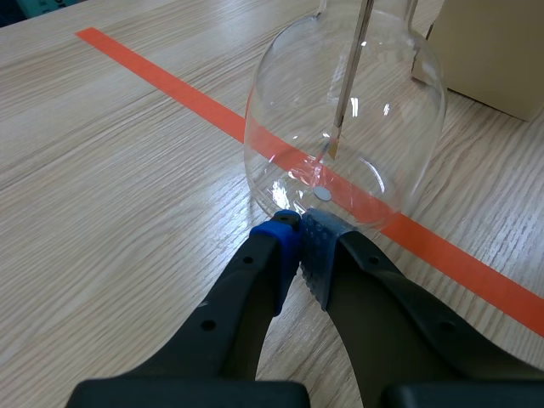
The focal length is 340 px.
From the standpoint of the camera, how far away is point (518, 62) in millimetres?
230

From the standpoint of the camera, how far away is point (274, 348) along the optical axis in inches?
5.85

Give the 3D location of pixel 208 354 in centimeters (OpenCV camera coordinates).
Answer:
(-1.2, 2.6, 6.0)

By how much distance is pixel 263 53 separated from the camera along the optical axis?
0.30 m

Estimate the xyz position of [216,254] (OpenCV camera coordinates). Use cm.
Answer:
(-3.1, 2.3, 17.6)

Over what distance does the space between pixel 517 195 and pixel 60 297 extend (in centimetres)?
26.3

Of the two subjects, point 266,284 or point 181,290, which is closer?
point 266,284

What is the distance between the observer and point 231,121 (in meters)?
0.24

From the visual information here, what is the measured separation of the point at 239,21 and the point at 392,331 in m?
0.35

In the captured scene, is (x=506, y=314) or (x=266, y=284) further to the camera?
(x=506, y=314)

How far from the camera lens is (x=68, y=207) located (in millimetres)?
193

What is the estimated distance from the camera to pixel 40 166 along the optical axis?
0.696 feet

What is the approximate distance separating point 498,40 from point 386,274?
0.23 meters

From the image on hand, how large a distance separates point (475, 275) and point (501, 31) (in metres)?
0.17

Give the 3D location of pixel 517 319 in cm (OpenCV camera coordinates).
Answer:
(11.6, 5.2, 15.8)

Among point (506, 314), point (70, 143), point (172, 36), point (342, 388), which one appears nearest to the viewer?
point (342, 388)

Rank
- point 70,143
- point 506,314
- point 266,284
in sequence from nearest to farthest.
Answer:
point 266,284 < point 506,314 < point 70,143

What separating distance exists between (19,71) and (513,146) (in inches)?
15.37

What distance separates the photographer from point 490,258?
0.583ft

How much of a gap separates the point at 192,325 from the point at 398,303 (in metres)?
0.04

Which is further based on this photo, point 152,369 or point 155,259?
point 155,259

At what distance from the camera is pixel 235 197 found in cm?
19.9

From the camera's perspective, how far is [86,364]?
143mm
